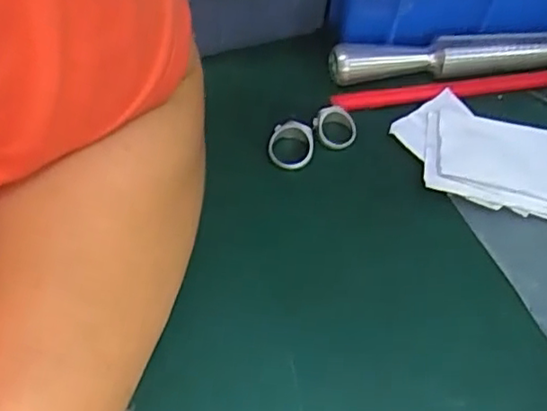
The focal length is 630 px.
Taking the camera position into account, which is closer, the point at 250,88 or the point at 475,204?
the point at 475,204

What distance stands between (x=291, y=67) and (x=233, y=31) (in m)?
0.039

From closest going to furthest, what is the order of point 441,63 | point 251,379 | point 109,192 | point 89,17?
1. point 89,17
2. point 109,192
3. point 251,379
4. point 441,63

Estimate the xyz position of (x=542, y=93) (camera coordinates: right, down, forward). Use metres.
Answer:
(0.155, -0.064, 0.362)

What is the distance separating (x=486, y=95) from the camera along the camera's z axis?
14.21 inches

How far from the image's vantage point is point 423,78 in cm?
35.3

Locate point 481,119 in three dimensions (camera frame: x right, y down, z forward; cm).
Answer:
(11.3, -4.7, 34.2)

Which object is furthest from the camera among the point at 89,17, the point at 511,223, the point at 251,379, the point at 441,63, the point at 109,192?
the point at 441,63

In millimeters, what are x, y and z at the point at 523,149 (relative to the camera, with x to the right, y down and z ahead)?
(131, -29, 328)

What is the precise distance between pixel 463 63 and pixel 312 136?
10.2 cm

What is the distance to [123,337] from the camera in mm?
223

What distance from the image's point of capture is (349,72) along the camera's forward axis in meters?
0.350

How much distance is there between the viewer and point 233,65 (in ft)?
1.212

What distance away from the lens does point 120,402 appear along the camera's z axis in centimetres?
22.2

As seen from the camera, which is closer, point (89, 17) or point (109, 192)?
point (89, 17)

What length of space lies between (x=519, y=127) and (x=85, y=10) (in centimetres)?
24.4

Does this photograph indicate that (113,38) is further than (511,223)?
No

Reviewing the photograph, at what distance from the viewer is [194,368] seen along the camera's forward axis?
0.869ft

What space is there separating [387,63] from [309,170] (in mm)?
80

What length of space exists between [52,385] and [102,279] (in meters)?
0.040

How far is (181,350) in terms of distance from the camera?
10.61 inches

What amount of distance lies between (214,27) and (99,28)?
0.168 m

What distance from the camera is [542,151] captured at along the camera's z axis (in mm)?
329
